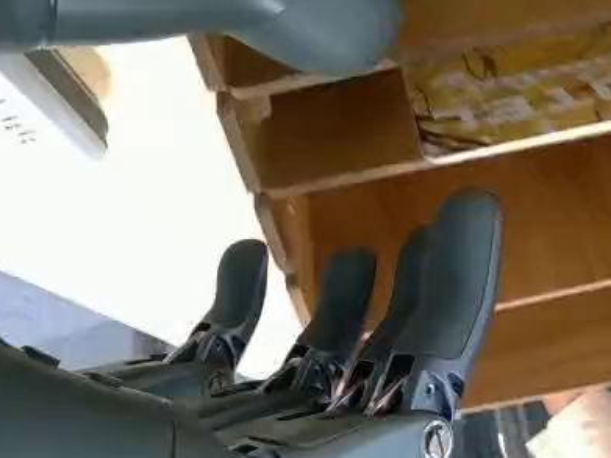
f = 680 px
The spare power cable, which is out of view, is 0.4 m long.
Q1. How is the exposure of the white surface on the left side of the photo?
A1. Very bright and overexposed

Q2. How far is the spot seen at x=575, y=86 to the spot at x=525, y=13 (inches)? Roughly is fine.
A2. 1 inch

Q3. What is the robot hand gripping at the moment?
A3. Nothing that can be seen

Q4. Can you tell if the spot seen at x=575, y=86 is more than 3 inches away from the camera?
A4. yep

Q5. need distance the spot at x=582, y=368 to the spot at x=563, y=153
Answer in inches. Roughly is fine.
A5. 3 inches

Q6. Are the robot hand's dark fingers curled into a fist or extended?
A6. The fingers are extended rather than curled into a fist.

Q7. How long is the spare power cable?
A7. 0.4 m

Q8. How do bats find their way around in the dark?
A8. Many bats use echolocation, making sounds and listening for the echoes.

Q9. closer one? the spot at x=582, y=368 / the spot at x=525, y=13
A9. the spot at x=525, y=13

